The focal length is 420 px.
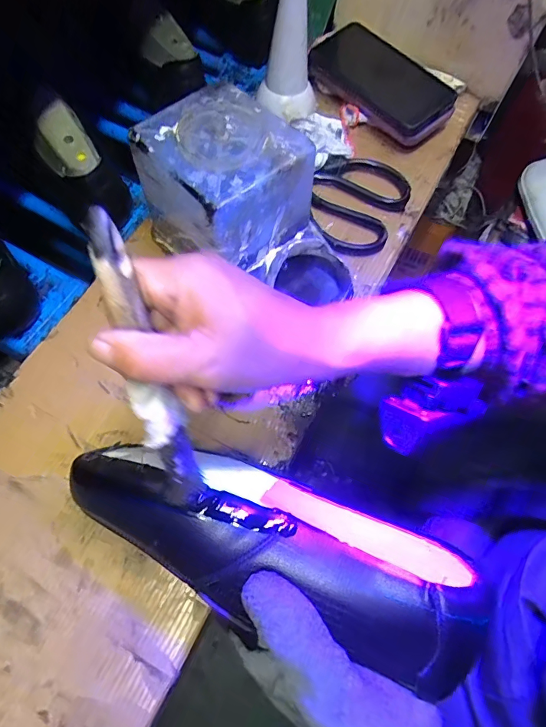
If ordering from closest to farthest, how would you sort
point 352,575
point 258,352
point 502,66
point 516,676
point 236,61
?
point 258,352 → point 352,575 → point 516,676 → point 502,66 → point 236,61

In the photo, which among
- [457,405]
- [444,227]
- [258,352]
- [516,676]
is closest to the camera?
[258,352]

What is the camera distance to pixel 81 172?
38.1 cm

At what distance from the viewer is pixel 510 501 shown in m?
0.38

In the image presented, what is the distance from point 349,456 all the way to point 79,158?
0.42 meters

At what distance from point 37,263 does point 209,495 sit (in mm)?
342

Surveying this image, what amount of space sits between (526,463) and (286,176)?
0.36 m

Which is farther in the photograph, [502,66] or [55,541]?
[502,66]

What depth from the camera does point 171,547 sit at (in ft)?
0.78

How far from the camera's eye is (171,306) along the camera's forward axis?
7.71 inches

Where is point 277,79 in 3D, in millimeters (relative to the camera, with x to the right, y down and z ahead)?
(4, -291, 443)

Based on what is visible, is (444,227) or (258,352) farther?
(444,227)

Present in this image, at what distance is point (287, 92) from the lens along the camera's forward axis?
449 millimetres

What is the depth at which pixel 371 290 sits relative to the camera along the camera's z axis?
1.321 ft

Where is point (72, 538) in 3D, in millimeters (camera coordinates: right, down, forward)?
(-149, 130, 303)

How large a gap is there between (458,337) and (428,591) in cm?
13.5

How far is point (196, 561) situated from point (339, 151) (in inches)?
16.28

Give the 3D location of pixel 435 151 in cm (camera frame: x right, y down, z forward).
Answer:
(17.4, -22.9, 47.3)

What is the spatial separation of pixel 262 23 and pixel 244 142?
32.4cm

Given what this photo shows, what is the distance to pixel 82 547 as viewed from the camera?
0.987 ft

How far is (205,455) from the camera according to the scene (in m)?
0.30

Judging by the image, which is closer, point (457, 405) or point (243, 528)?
point (243, 528)

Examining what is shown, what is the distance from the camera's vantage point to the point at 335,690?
0.21 m
